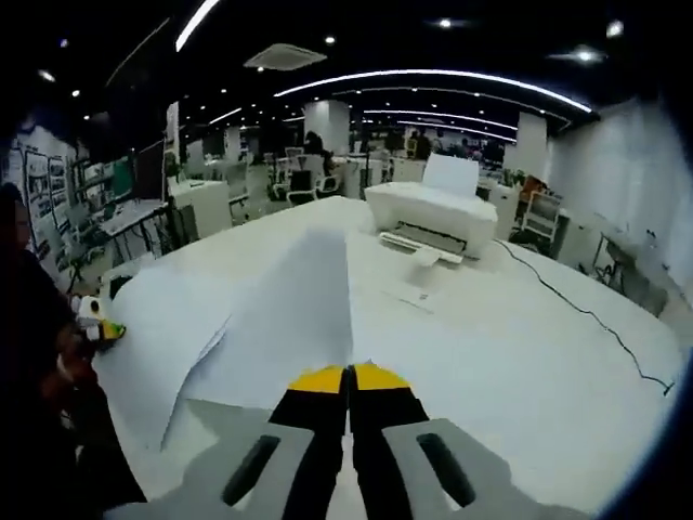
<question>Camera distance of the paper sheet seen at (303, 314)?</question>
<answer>15.9 inches</answer>
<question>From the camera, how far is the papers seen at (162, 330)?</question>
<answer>12.5 inches</answer>
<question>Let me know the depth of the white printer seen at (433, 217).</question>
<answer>25.7 inches</answer>
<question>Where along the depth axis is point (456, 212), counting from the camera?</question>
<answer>22.7 inches</answer>
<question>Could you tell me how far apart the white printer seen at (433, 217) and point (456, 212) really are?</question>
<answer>3.4 inches</answer>
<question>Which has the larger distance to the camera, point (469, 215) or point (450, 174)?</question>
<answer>point (450, 174)</answer>
